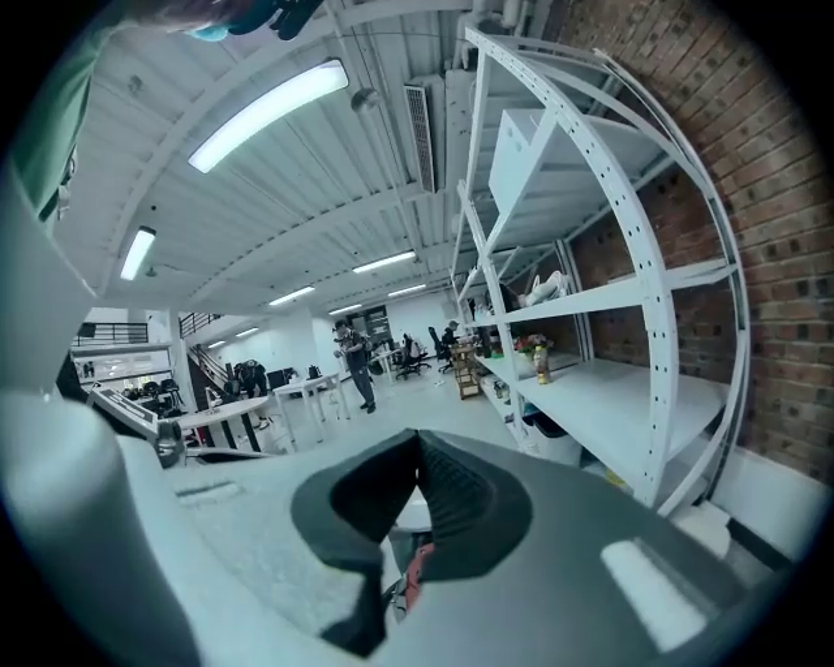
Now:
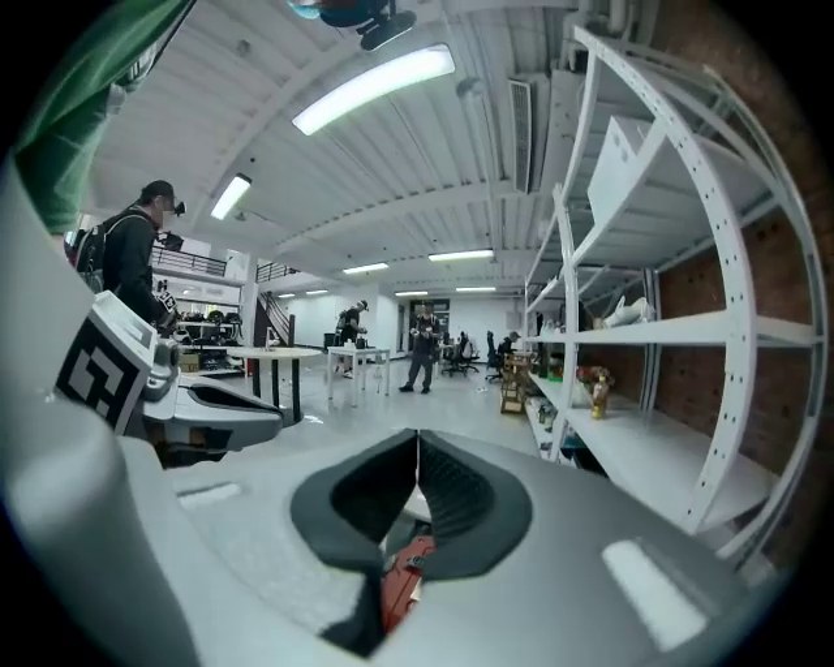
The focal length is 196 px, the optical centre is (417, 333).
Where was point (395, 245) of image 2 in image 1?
[316, 266]
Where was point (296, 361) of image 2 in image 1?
[245, 415]
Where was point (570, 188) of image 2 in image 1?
[472, 182]
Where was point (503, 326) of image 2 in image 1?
[442, 317]
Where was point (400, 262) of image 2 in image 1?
[326, 281]
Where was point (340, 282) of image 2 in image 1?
[269, 315]
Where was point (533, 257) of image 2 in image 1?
[452, 250]
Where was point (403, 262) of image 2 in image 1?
[328, 281]
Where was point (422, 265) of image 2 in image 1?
[349, 279]
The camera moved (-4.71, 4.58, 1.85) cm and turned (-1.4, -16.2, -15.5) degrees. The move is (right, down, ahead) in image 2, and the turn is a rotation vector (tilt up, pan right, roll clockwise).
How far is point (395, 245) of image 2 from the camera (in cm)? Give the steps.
In image 1: (316, 266)
Lens distortion: too large to triangulate
Depth by eye ~ 393.7 cm
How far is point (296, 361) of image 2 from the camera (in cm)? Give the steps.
In image 1: (245, 415)
Lens distortion: too large to triangulate
Depth by eye ~ 184.0 cm
